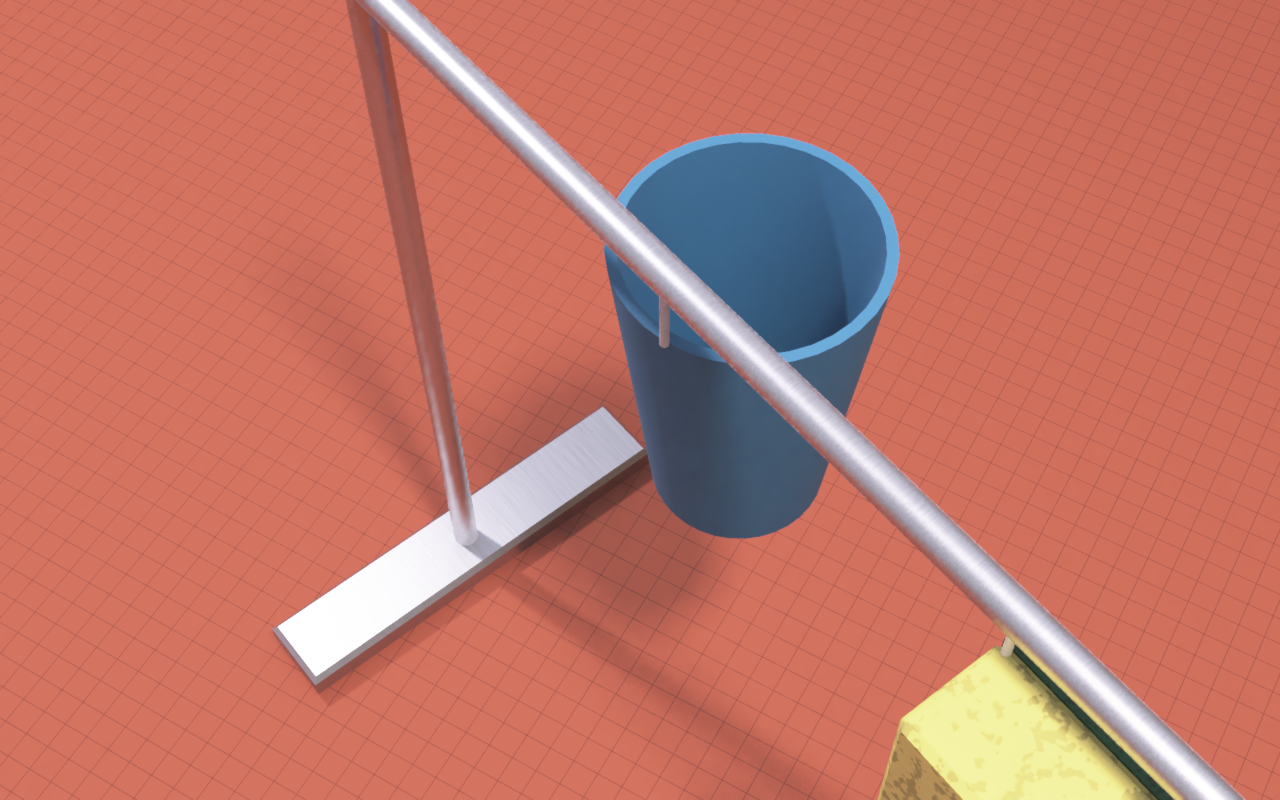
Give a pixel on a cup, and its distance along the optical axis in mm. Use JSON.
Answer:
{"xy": [786, 282], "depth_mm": 490}

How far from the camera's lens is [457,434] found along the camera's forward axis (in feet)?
2.058

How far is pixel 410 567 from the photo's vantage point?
2.245ft

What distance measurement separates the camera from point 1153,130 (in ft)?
2.684

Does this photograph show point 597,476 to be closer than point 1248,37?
Yes

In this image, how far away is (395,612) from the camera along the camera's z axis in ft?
2.210

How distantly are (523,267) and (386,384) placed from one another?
0.082 m

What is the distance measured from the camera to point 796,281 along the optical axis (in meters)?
0.488

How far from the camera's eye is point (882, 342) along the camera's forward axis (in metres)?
0.754

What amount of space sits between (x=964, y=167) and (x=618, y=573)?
0.847 feet

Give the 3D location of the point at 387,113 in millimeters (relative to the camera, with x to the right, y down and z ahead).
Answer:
(-69, -78, 486)

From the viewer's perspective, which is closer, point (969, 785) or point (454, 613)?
point (969, 785)

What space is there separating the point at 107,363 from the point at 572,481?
21.0 centimetres

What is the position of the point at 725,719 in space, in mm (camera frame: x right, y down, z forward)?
(32, 118, 661)

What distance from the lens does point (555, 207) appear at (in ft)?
2.616

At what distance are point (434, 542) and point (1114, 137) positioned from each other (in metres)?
0.367

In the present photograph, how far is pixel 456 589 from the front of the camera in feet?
2.241

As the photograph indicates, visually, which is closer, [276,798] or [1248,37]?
[276,798]
